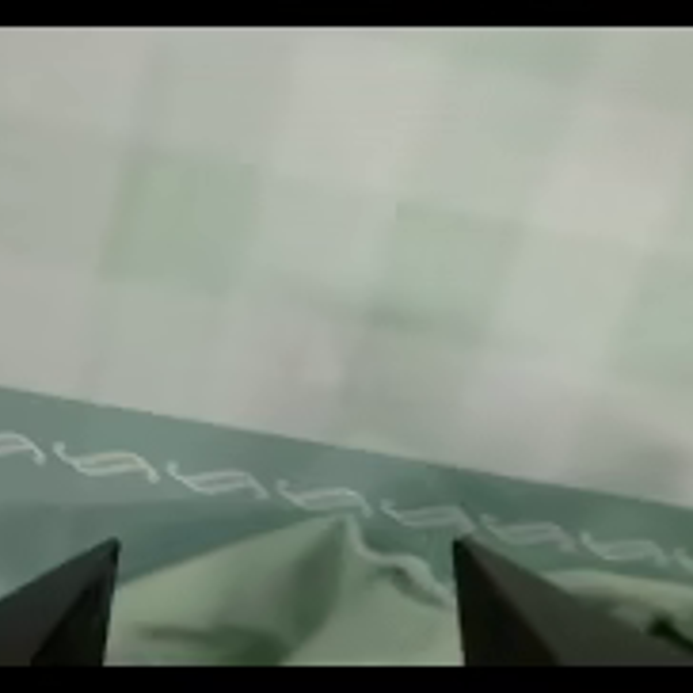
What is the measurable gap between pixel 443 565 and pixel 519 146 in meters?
0.145

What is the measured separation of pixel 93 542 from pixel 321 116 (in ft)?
0.519

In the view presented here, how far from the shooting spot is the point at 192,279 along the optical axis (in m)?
0.271

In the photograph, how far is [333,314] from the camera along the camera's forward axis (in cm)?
28.1

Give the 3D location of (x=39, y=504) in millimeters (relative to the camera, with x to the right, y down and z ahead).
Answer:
(-102, 53, 282)

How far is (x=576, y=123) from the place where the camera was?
0.905 ft

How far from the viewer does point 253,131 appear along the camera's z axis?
10.27 inches

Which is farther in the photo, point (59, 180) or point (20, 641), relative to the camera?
point (59, 180)

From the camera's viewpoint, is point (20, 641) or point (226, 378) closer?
point (20, 641)

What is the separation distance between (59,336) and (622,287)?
7.16 inches

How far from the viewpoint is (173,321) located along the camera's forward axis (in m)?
0.274

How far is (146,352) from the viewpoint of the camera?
275mm

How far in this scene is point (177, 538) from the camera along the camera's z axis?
0.293 metres

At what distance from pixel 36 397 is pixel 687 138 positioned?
8.62 inches

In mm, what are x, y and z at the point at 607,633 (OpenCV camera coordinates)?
(42, 47, 144)

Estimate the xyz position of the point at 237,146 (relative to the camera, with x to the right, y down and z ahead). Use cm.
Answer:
(-3.2, -5.9, 26.1)

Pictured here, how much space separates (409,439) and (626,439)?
7.6 centimetres

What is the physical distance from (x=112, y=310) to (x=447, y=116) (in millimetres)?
118

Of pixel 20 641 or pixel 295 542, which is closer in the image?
pixel 20 641

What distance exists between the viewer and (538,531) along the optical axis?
1.029 feet

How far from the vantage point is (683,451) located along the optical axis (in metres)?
0.315
